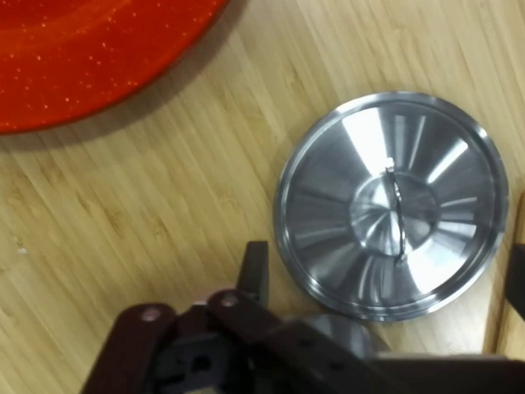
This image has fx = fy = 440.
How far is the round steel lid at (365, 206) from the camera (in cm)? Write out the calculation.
Real span ≈ 12.2 cm
Opposite edges: (274, 206), (507, 206)
Span in the image = 507 − 274 = 233 px
Distance = focal length × real span ÷ span in the image = 440 × 12.2 ÷ 233 = 23.0 cm
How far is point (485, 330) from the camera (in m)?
0.255
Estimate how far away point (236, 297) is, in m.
0.116
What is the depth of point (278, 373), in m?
0.090
